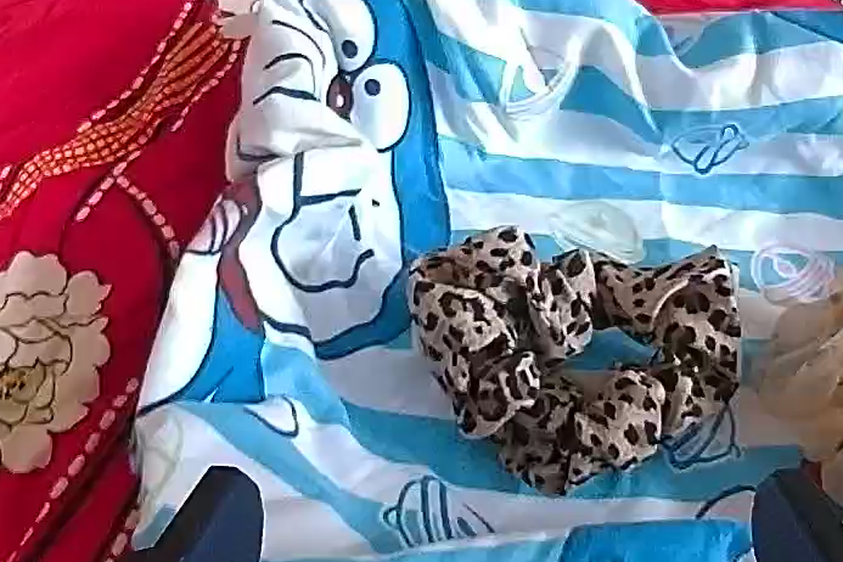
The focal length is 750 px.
**Question:** Based on the image, is the leopard-print scrunchie more than 48 millimeters across? (Y/N)
**Answer:** Y.

**Question:** Going from the leopard-print scrunchie near [501, 316] to the blue striped cloth near [448, 80], what are the camera-frame left/right, up/down and forward/back distances? Give it in mm. No need to be exact.
**Answer:** left: 22, then up: 87, then forward: 72

